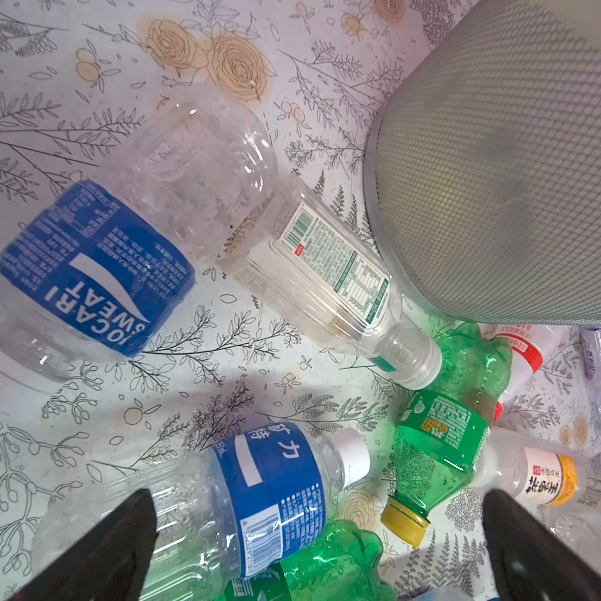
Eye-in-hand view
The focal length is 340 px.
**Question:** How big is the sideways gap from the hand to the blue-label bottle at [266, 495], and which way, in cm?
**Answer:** left: 2.6 centimetres

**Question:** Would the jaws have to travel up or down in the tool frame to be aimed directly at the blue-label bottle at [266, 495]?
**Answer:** down

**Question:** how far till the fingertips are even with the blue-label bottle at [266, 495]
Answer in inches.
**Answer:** 1.9 inches

